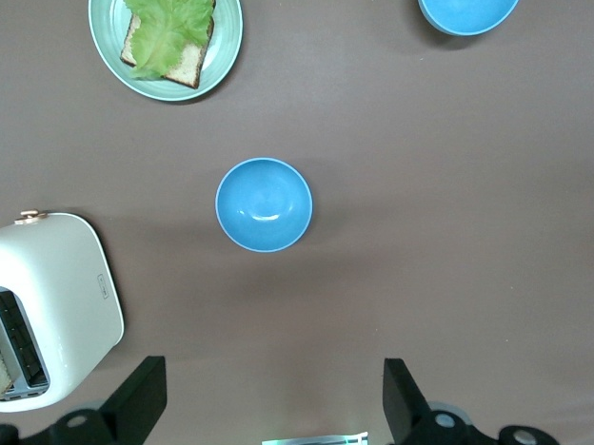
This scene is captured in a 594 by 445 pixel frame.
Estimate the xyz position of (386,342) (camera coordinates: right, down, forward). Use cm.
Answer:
(15.2, 20.5, 62.4)

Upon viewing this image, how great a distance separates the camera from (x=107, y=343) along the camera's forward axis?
21.49 inches

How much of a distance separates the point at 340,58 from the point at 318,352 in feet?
1.526

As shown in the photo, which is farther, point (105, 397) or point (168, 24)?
point (105, 397)

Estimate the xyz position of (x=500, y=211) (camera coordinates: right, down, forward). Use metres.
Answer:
(0.319, -0.017, 0.574)

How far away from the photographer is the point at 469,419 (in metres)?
0.666

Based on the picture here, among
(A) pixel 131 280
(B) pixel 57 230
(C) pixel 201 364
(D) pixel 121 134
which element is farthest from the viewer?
(C) pixel 201 364

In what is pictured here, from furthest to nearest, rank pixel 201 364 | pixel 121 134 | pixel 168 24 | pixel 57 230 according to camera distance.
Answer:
pixel 201 364 → pixel 121 134 → pixel 57 230 → pixel 168 24

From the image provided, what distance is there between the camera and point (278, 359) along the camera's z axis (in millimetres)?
627

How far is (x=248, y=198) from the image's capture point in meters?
0.546

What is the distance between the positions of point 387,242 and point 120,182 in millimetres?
419

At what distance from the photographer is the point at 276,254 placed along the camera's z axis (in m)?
0.583

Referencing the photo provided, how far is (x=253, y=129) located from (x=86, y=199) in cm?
27.5

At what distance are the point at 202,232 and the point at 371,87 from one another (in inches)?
13.02

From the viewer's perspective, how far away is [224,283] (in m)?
0.592

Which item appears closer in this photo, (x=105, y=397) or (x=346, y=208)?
(x=346, y=208)

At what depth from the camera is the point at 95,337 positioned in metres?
0.509

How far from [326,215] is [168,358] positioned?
363 millimetres

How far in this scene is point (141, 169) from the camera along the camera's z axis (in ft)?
1.796

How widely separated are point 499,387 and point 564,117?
46.7 cm

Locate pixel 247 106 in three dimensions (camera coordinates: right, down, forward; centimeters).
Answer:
(-7.1, -16.6, 53.0)

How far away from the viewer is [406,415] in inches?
4.53
